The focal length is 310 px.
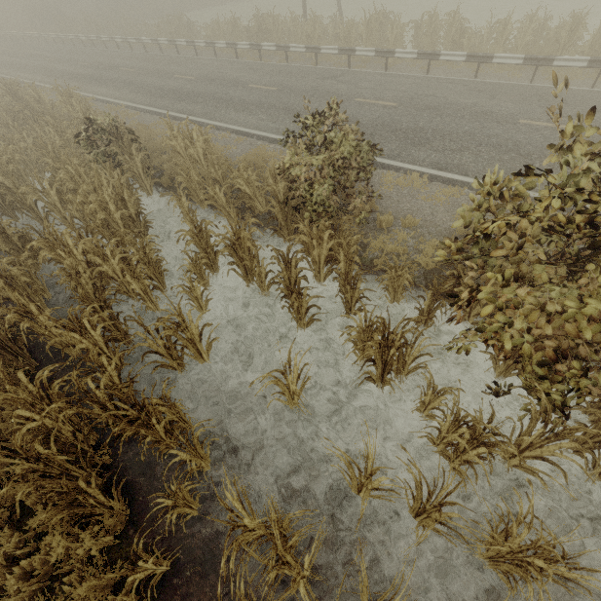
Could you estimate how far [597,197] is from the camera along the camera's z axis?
2978mm

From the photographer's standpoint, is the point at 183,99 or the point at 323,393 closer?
the point at 323,393

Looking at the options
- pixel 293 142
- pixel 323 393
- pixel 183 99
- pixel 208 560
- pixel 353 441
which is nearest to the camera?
pixel 208 560

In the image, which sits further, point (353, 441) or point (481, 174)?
point (481, 174)

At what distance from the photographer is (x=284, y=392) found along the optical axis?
15.5 ft

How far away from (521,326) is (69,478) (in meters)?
6.15

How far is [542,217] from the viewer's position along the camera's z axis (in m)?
3.76

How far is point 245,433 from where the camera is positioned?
5.17 m

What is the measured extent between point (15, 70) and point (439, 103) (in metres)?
32.0

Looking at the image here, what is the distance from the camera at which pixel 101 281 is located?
741 cm

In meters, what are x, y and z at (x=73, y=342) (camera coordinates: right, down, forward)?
(-4.06, 0.75, 5.56)

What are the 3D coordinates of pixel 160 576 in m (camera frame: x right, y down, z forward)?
(-1.76, 3.47, 3.87)

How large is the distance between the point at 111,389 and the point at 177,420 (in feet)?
3.68

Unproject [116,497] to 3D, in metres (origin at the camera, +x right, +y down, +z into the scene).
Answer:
(-2.58, 2.77, 4.33)

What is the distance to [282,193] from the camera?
7.72 metres

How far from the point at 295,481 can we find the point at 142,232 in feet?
24.6

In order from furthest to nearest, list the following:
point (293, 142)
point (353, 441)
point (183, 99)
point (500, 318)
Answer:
point (183, 99), point (293, 142), point (353, 441), point (500, 318)

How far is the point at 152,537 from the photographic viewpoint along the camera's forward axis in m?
4.30

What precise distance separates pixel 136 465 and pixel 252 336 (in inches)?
115

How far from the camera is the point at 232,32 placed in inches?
847

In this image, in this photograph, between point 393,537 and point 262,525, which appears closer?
point 262,525

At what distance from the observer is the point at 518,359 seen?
4785mm
